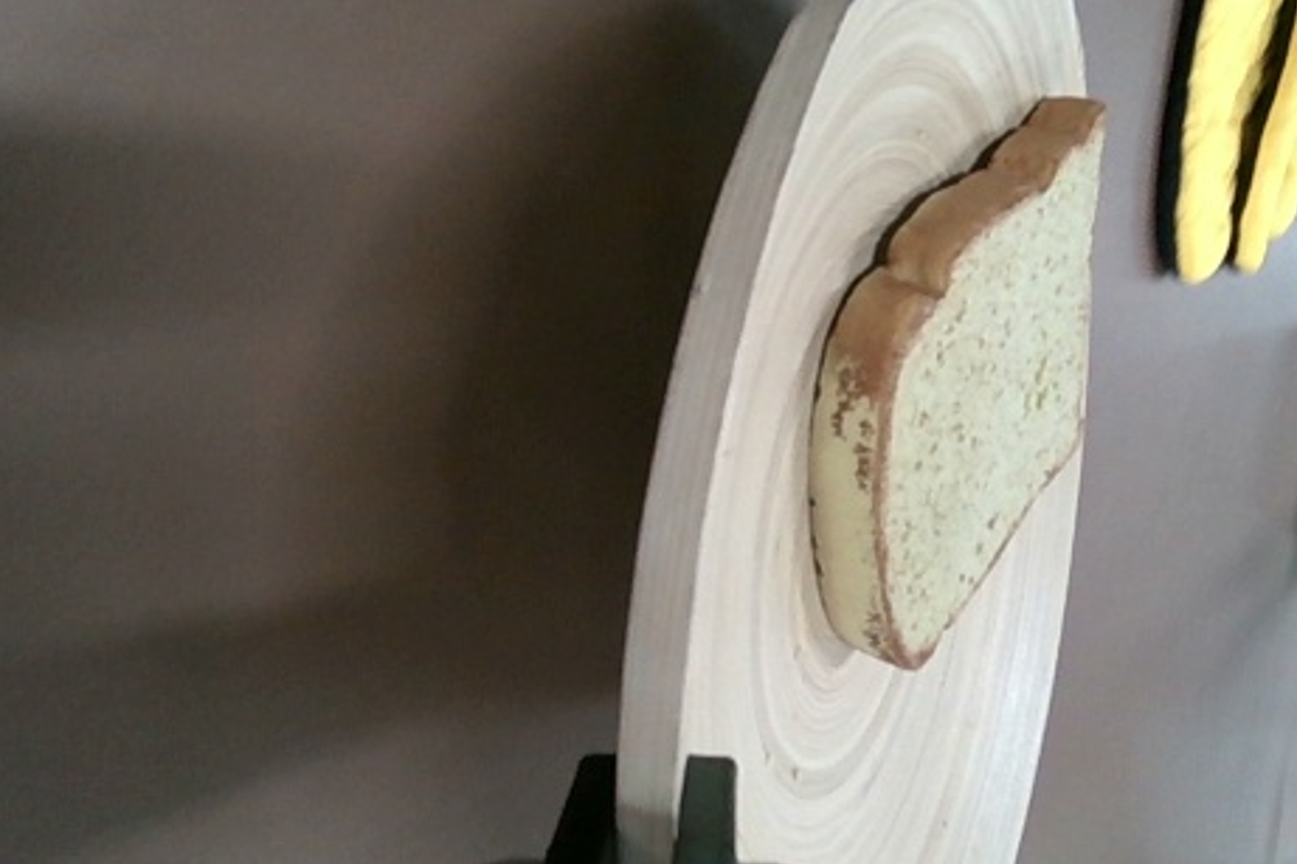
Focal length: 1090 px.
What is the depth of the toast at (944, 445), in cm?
26.8
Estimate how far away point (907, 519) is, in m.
0.24
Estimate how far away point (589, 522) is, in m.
0.27
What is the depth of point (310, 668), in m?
0.21
